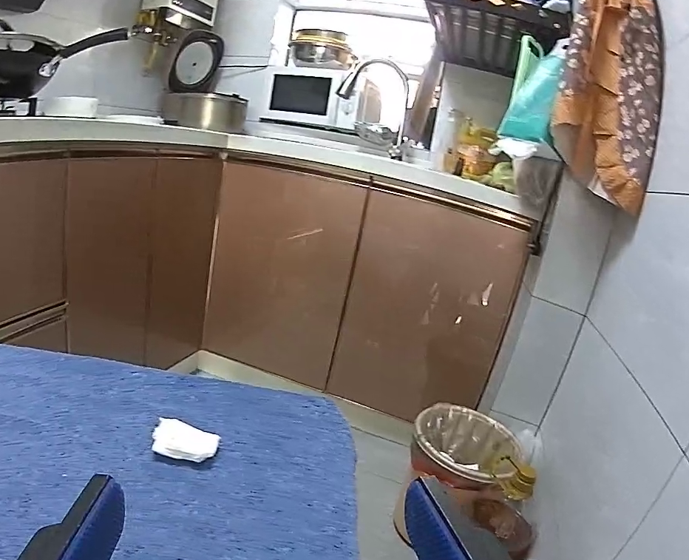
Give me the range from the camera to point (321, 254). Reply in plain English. Along the camera's viewing axis, point (321, 254) is 128.2 cm out.
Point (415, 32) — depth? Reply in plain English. Point (415, 32) lies at roughly 165.6 cm from the camera.
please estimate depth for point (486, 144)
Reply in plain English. From where the picture was taken, point (486, 144) is about 153.0 cm away.
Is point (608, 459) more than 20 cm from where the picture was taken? yes
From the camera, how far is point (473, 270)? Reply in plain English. Point (473, 270) has a depth from the camera of 117.8 cm.
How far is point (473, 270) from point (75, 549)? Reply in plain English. The real-world distance between point (473, 270) and point (75, 549) is approximately 118.3 cm.
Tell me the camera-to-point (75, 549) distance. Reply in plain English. From the lens, point (75, 549) is about 6.5 cm away.
